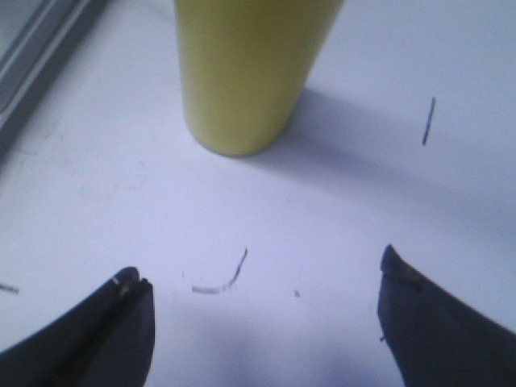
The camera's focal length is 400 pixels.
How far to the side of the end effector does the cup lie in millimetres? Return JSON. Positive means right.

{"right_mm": -6}

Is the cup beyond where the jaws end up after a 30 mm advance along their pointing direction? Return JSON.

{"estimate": true}

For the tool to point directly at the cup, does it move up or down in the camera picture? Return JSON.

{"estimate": "up"}

